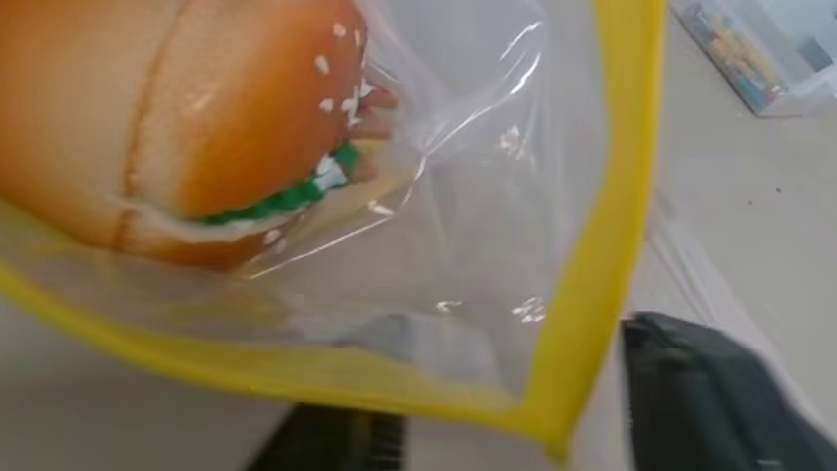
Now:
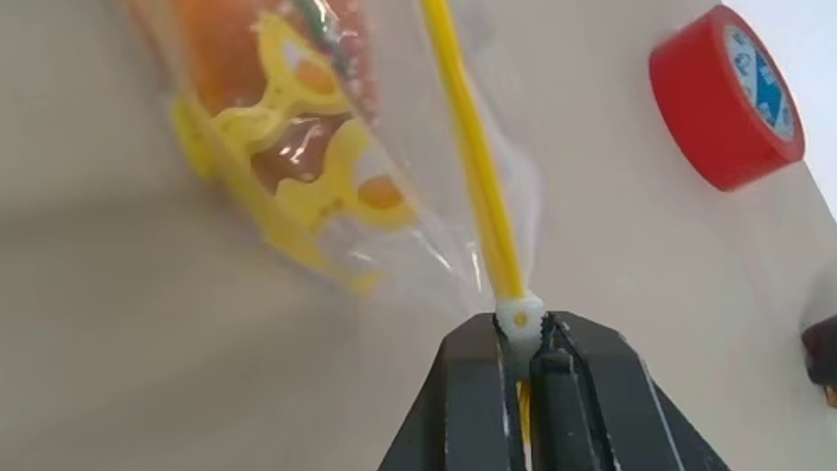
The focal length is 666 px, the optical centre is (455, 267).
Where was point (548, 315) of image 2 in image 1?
on the gripper
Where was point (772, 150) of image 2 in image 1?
out of view
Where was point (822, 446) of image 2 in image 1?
out of view
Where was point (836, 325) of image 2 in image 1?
out of view
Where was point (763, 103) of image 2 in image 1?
out of view
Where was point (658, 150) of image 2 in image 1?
out of view
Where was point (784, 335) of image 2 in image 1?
out of view
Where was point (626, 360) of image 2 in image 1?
on the gripper
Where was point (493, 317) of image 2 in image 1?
on the gripper
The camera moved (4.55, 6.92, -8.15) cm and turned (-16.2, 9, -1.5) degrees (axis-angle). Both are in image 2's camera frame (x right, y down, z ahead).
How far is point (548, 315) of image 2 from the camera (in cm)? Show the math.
In image 1: it moves with the camera, so can't triangulate
Depth by eye ≈ 9.2 cm
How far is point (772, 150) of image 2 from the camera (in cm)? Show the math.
In image 1: out of view, so can't triangulate
Depth by eye ≈ 40.1 cm
